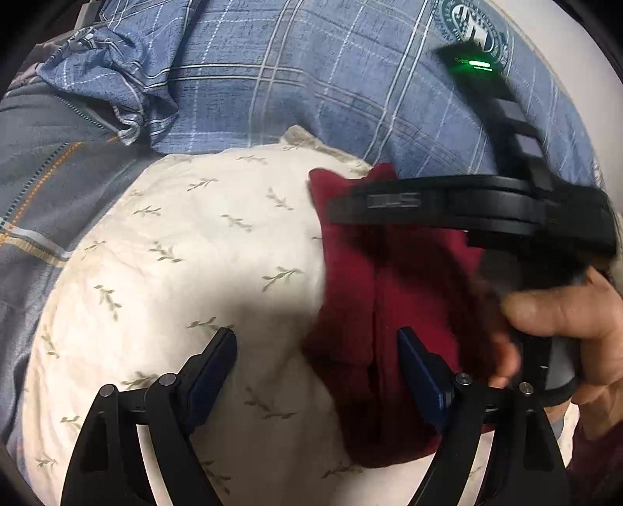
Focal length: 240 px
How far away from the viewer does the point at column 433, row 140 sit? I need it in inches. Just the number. 8.0
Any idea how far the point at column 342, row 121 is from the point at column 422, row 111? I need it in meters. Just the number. 0.085
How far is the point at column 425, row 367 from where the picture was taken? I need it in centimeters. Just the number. 8.9
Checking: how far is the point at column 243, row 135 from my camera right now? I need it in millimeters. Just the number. 193
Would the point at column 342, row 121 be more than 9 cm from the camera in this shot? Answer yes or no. yes
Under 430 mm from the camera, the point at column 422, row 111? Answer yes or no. yes
